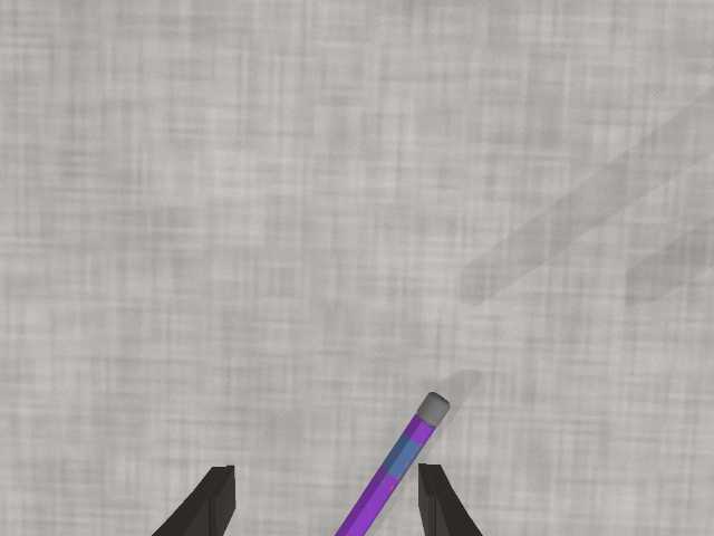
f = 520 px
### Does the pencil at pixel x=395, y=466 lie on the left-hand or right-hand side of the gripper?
right

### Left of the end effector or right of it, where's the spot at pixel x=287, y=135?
left

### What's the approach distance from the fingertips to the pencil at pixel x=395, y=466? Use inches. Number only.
1.5

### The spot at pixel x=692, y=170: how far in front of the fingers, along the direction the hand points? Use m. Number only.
0.045

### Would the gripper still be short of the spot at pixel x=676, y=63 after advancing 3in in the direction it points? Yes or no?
no

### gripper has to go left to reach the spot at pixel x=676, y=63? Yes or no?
no

